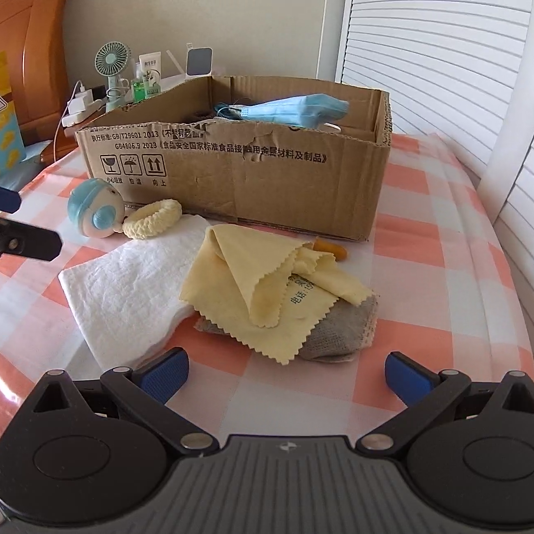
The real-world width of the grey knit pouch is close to 26 millimetres.
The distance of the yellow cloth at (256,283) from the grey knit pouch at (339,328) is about 48 millimetres.
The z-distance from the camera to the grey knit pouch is 150 millimetres.
